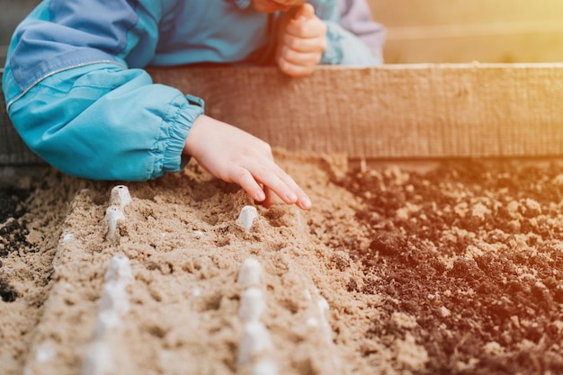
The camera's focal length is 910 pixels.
Operator: What's the distance to the ruffled sleeve cuff at (x=179, y=134) from the camera position? Tell me briefly.
Robot: I'd say 83.6 centimeters.
Operator: Whats the length of the ruffled sleeve cuff at (x=179, y=134)
Tell me briefly.
Robot: I'd say 8.0 centimeters.
